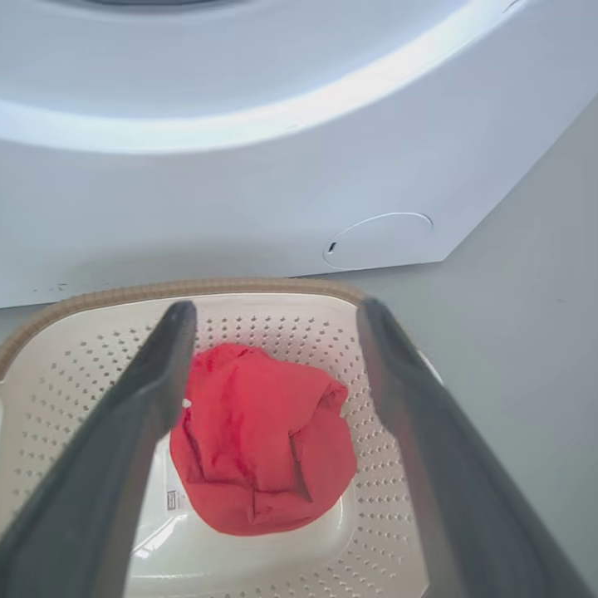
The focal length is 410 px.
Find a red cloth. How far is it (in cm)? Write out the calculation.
Pixel: (260, 437)
Endpoints: (238, 535), (290, 362)
Span in the image = sqrt((290 - 238)^2 + (535 - 362)^2) = 181 px
Real span: about 14.4 cm
Depth = focal length * real span / span in the image = 410 * 14.4 / 181 = 32.6 cm
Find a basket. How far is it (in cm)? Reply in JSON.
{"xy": [349, 557], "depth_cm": 33.7}
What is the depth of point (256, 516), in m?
0.327
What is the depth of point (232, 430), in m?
0.334
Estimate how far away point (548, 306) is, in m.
0.521
